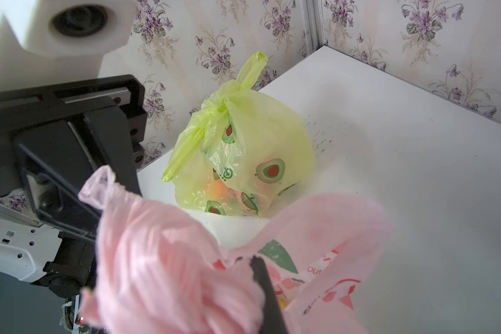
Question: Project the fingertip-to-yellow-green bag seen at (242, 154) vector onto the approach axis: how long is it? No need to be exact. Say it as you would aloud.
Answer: two hundred forty-five millimetres

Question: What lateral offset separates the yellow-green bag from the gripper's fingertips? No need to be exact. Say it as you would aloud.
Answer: eight millimetres to the left

